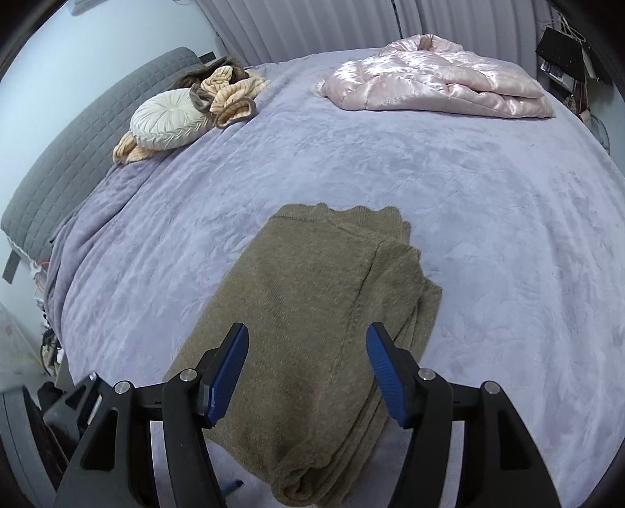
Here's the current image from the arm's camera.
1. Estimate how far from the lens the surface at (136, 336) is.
Approx. 30.5 cm
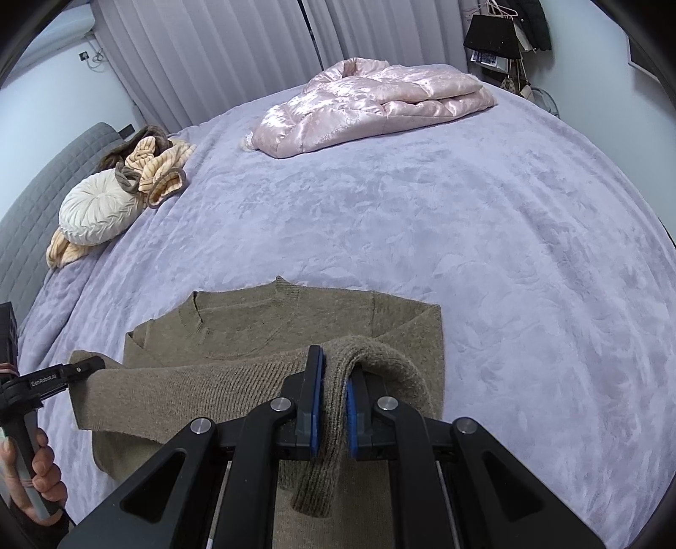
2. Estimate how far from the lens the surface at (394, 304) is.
Approx. 23.0 cm
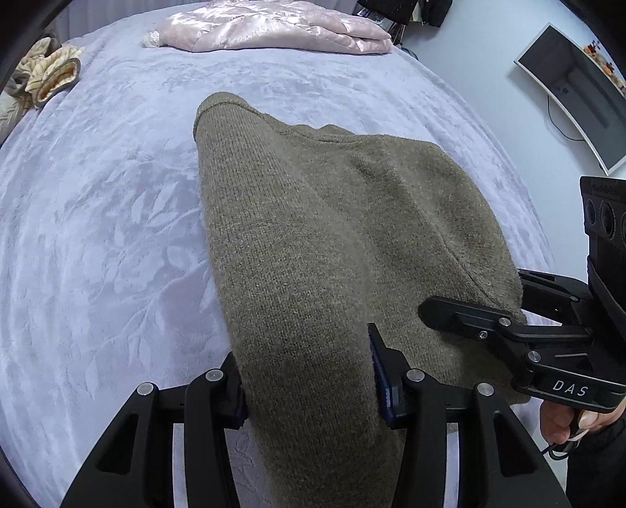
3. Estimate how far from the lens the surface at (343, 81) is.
Approx. 33.4 cm
